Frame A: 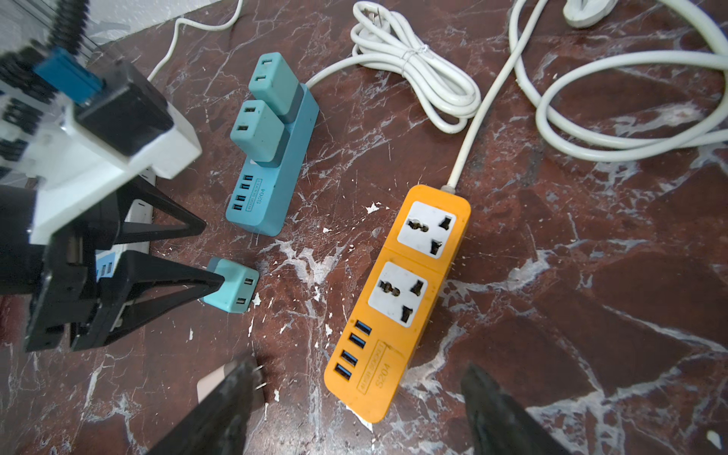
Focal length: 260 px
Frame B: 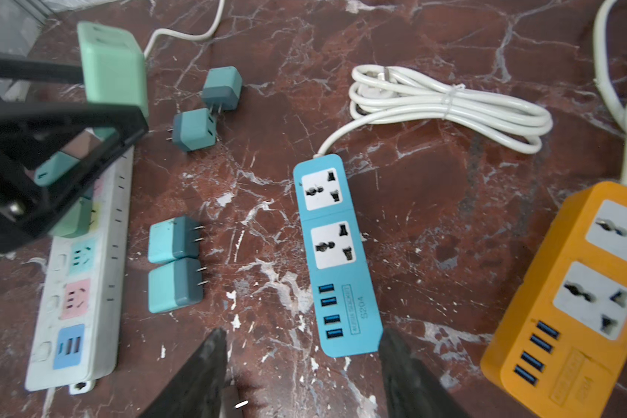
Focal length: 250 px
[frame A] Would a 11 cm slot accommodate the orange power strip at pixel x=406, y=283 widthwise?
yes

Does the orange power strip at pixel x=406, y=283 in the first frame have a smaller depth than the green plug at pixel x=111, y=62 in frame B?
no

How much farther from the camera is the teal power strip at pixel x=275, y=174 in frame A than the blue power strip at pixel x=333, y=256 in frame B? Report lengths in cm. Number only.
4.3

